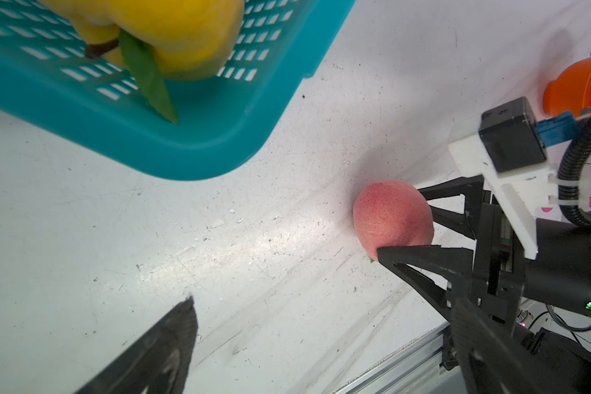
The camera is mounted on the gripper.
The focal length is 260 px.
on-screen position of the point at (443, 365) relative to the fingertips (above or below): below
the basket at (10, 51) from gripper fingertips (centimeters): 12
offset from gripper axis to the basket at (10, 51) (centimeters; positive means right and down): [-9, -8]
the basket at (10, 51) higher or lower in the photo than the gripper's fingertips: higher
